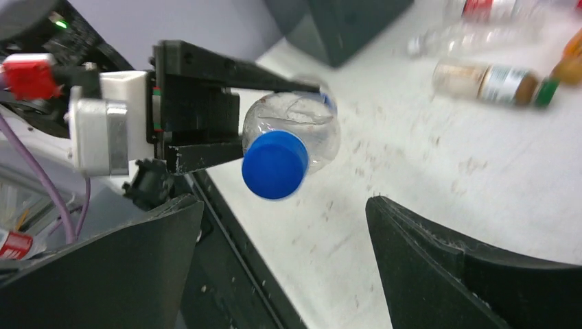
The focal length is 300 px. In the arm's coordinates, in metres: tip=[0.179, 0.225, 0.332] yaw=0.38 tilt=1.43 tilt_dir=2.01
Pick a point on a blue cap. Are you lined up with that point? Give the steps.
Blue cap: at (275, 161)
Where the gripper would land if lowered vertically: (282, 200)
Error right in the image: about 0.005 m, after correcting for the viewing angle (in raw pixels, the point is left of the landing spot)
Error up in the image: about 0.011 m
Image right, in the arm's axes = (cos(yaw), sin(yaw)) = (cos(0.38), sin(0.38)) = (0.929, 0.371)
Image up, in the arm's axes = (-sin(yaw), cos(yaw)) = (-0.371, 0.929)
Move = error right * image right + error up * image up = 0.005 * (0.929, 0.371) + 0.011 * (-0.371, 0.929) = (0.001, 0.012) m
New position = tip + move = (0.179, 0.225) + (0.001, 0.012) = (0.180, 0.237) m
Length of the move = sqrt(0.001^2 + 0.012^2) = 0.012 m
Lined up (within 0.02 m)? 0.012 < 0.02, so yes
